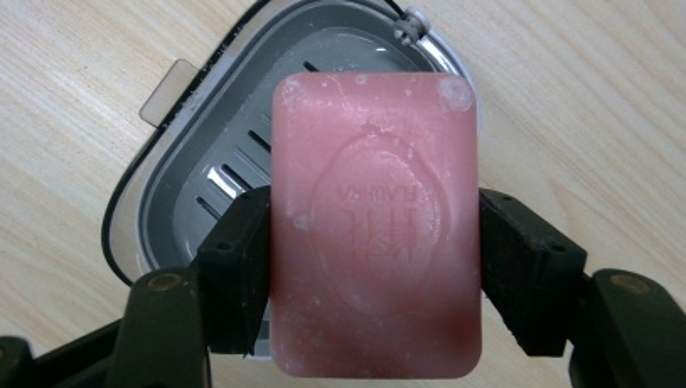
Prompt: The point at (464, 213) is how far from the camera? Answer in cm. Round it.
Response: ~8 cm.

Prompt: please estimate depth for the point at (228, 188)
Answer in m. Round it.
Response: ~0.14 m.

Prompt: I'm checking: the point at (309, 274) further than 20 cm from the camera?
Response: No.

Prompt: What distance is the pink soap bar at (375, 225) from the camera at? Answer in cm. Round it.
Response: ~8 cm.

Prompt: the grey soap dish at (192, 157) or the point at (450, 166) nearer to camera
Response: The point at (450, 166).

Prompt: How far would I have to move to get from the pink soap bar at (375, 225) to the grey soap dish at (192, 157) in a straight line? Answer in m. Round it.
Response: ~0.09 m.

